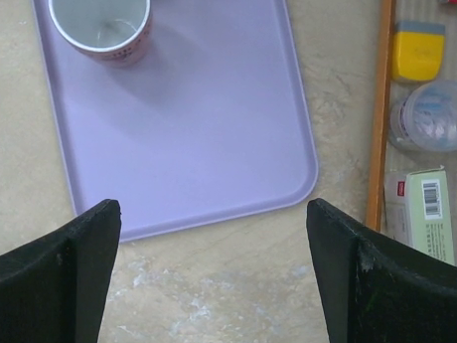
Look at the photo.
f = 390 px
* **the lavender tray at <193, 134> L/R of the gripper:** Left
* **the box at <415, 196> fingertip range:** 9.2 in
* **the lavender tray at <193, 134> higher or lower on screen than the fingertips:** Higher
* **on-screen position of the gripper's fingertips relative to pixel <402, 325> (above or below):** Above
